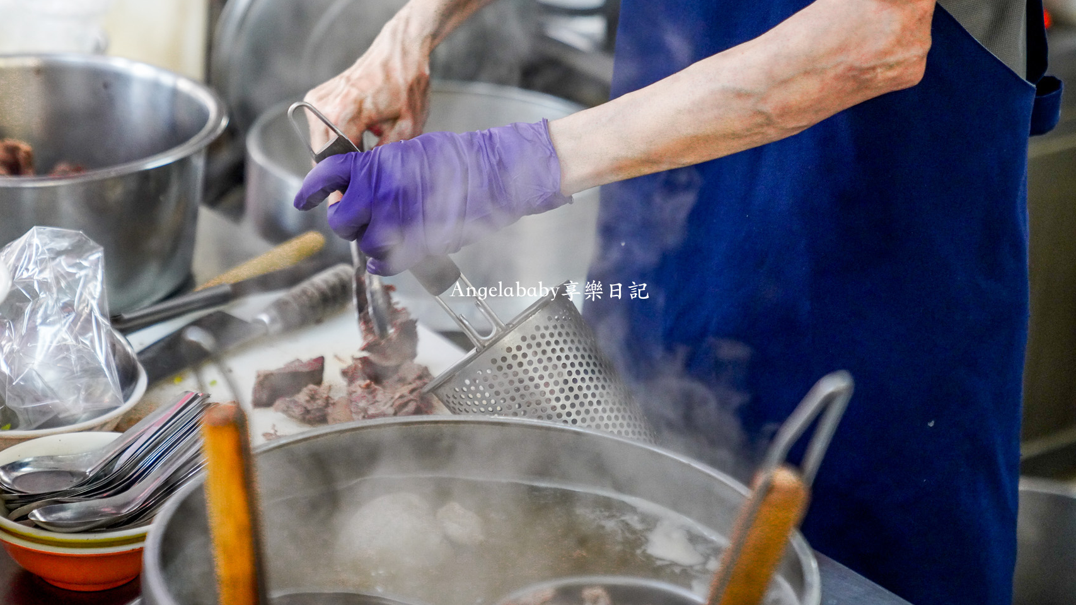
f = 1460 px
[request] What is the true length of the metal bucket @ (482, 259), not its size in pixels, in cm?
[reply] Approx. 32.5 cm
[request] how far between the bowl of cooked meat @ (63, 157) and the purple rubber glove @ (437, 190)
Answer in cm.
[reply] Approx. 48.7 cm
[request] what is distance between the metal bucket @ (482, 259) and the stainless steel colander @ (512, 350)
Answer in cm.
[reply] Approx. 42.7 cm
